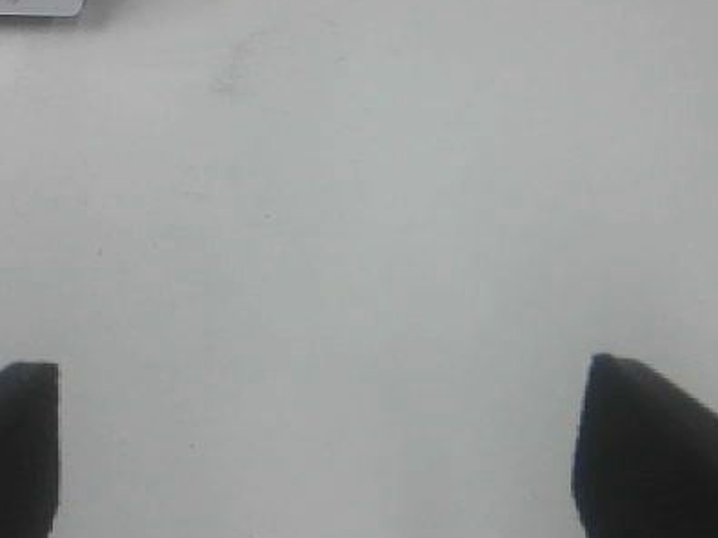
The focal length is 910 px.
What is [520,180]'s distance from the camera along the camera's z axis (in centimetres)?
46.4

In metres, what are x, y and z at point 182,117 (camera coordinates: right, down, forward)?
(-0.094, -0.081, 0.478)

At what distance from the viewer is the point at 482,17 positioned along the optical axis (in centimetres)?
53.9

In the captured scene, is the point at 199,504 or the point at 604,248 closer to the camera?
the point at 199,504

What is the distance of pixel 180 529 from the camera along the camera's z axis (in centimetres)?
35.4

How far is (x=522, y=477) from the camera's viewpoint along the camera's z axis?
0.373 m

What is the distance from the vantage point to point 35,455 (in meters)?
0.109

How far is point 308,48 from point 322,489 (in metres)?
0.261

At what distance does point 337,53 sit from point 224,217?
13.4cm

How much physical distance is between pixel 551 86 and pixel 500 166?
0.071 m

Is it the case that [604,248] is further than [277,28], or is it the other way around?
[277,28]

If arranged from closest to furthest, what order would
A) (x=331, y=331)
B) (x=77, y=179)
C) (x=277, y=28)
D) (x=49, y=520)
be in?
(x=49, y=520) < (x=331, y=331) < (x=77, y=179) < (x=277, y=28)

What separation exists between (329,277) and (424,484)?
0.105 m

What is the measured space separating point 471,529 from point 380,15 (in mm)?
308

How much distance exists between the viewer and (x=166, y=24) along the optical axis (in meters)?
0.520

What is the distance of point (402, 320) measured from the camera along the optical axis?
412 mm

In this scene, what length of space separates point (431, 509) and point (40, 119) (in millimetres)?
283

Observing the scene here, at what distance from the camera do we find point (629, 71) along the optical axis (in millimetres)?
517

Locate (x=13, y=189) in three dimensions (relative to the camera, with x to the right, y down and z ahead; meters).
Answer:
(-0.172, -0.039, 0.444)

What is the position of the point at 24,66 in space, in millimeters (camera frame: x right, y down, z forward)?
(-187, -113, 495)

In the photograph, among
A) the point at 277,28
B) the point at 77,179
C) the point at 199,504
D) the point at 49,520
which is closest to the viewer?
the point at 49,520

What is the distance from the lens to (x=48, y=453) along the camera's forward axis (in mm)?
114
